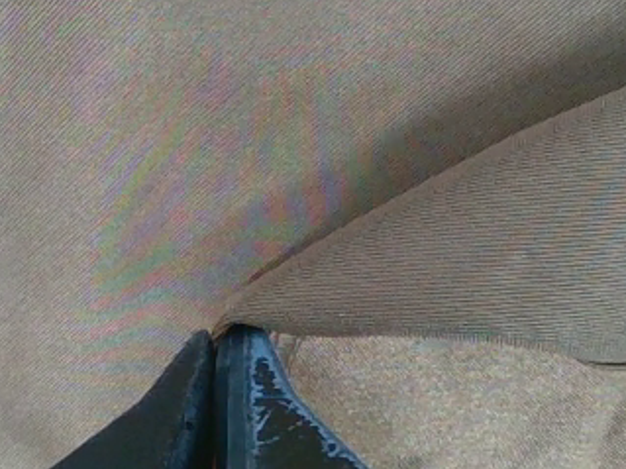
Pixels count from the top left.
Please report the distance between the lens and the spot at (79, 179). Round it. Tell me briefly.
15 centimetres from the camera.
Estimate the distance from the camera to the spot at (625, 426). Round it. Tell me briefly.
The depth is 17 centimetres.
Is the spot at (556, 407) less than 40 centimetres away from where the picture was taken? Answer yes or no.
yes
For the log: distance between the spot at (83, 409) and the spot at (344, 344)? Round it. Tell me briefly.
Straight line: 5 centimetres.
What depth does the camera see the spot at (205, 179) at? Round it. Tell me briefly.
It's roughly 15 centimetres from the lens.
When you look at this photo, can you tell me which of the two, the spot at (16, 79) or the spot at (344, 344), is positioned farther away from the camera that took it? Tell me briefly.
The spot at (344, 344) is more distant.
